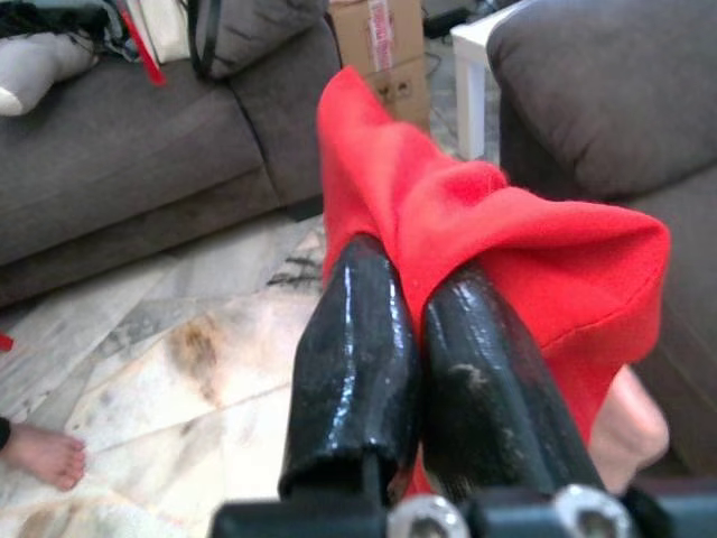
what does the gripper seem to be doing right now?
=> it seems to be holding up a piece of red cloth between its black fingers.
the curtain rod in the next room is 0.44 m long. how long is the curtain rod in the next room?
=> 0.44 m
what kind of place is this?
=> it looks like a living room with grey sofas and a marble-look tiled floor.
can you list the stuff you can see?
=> there's a red cloth, black gripper fingers, grey sofas, cardboard boxes, a white table leg, some items on the sofa and a bare foot.
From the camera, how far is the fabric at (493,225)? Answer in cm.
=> 6.9 cm
